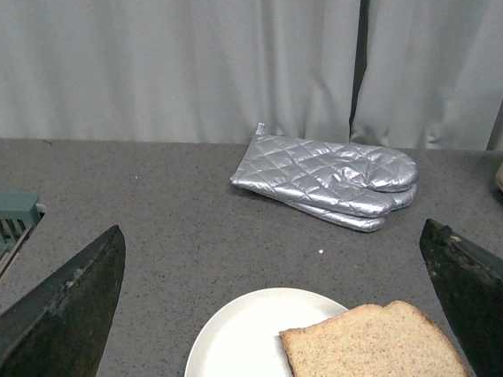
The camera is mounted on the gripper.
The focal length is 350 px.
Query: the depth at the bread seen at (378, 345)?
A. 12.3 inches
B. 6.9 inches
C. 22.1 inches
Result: A
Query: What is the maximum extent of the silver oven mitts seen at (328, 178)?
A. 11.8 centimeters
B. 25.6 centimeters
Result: B
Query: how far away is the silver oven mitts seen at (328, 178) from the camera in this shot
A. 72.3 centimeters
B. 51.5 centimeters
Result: B
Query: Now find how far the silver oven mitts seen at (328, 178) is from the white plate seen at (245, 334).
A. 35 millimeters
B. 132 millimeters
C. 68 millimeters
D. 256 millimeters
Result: D
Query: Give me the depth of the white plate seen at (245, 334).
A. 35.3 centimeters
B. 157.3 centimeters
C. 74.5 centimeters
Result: A
